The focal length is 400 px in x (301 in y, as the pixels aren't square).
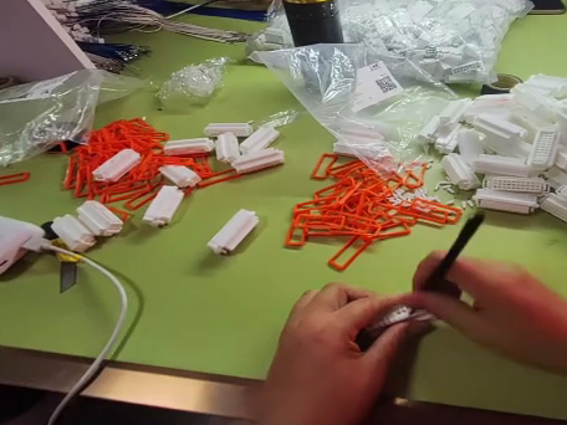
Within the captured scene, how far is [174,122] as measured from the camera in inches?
22.80

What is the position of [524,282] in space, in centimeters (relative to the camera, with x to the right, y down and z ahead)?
(14.8, 5.8, 23.7)

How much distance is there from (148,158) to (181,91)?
14.1cm

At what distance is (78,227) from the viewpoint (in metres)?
0.44

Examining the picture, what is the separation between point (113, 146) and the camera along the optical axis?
1.727 ft

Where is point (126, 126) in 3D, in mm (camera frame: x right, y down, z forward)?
(-200, -151, 556)

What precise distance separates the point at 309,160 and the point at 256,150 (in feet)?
0.21

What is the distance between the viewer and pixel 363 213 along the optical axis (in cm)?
38.7

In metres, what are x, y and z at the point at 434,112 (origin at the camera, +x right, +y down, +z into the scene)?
(0.186, -0.164, 0.464)

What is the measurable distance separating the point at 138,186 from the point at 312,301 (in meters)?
0.28

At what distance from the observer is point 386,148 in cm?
40.1

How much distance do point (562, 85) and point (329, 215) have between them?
331 millimetres

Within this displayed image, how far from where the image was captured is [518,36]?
0.61 metres

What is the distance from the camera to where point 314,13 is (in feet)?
1.43

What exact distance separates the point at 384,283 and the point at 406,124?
0.840ft

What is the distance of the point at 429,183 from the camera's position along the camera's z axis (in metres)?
0.40

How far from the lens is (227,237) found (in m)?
0.39

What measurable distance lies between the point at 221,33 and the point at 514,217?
0.66 meters
